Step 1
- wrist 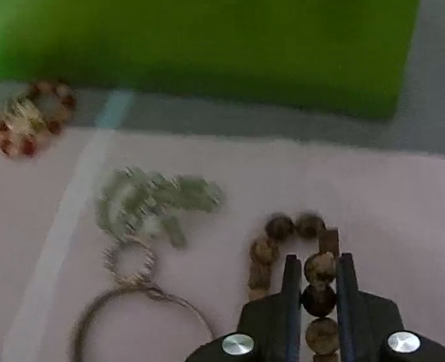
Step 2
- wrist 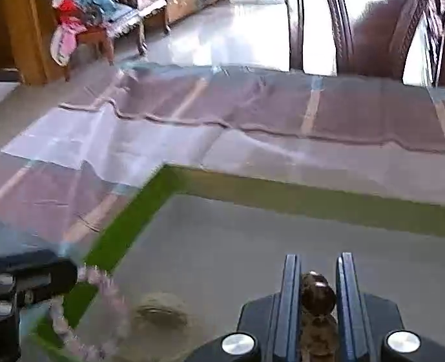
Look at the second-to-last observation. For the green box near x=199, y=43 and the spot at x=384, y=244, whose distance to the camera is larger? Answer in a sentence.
It's the green box near x=199, y=43.

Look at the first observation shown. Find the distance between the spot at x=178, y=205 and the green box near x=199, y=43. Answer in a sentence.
I get 7.3 cm.

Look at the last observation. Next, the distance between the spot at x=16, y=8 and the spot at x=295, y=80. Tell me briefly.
311.4 cm or so.

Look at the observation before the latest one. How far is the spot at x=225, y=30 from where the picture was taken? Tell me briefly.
Roughly 16.4 cm from the viewpoint.

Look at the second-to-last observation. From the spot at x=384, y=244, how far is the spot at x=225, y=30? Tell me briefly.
Roughly 11.2 cm.

